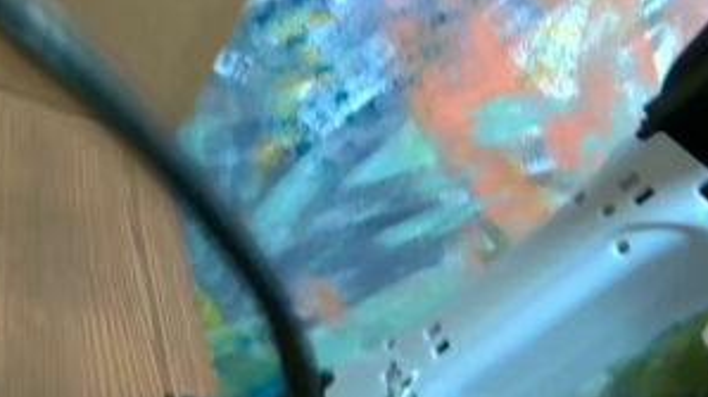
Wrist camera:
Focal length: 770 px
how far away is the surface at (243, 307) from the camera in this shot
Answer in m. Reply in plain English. I'd estimate 1.098 meters.
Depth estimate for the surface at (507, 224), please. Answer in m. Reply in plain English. I'd estimate 1.158 meters.
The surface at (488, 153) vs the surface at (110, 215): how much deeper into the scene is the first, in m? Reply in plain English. The surface at (488, 153) sits 0.361 meters further back.
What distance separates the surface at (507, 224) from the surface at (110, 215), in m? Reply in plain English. Looks like 0.628 meters.
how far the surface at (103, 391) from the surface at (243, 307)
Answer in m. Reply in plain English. ~0.562 meters
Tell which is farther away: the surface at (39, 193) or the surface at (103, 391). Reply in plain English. The farther one is the surface at (39, 193).
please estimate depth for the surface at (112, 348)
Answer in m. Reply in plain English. Roughly 0.575 meters.
